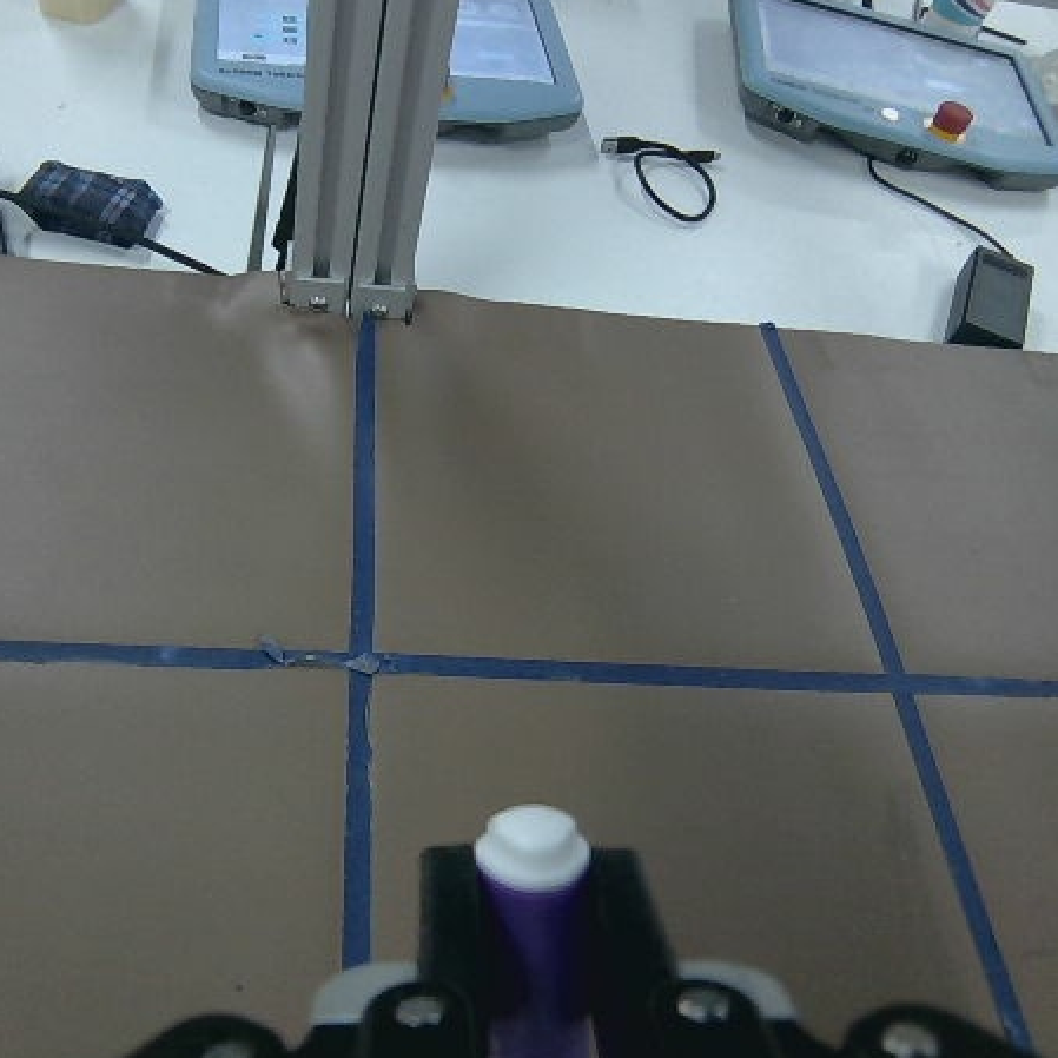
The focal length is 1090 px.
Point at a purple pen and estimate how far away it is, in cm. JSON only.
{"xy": [529, 851], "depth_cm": 14.2}
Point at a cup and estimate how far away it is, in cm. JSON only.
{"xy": [953, 15], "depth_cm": 105.0}
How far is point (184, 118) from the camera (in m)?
0.796
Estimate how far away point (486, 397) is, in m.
0.565
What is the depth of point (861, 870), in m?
0.431
